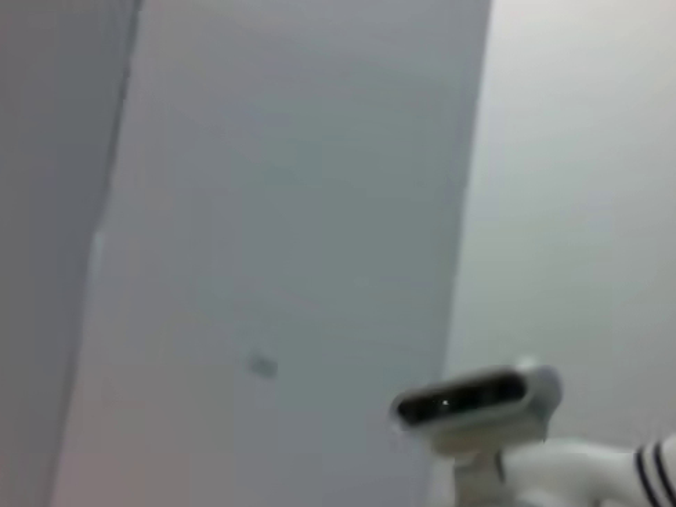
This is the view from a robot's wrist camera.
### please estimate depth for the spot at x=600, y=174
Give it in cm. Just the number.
252.1

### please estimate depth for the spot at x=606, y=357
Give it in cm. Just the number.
250.4

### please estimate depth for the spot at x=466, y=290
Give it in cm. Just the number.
253.3

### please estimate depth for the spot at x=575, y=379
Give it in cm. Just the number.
250.0

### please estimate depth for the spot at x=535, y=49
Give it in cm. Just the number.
257.7

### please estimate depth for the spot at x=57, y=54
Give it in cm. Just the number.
79.5

